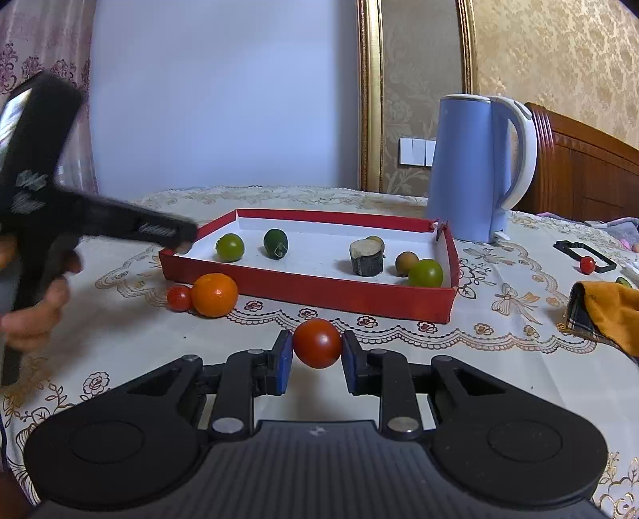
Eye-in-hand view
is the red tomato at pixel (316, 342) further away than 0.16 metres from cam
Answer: No
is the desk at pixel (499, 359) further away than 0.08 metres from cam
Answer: Yes
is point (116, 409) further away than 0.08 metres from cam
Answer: No
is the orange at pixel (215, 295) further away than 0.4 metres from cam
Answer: No
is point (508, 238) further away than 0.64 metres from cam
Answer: No
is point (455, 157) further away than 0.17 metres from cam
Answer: Yes
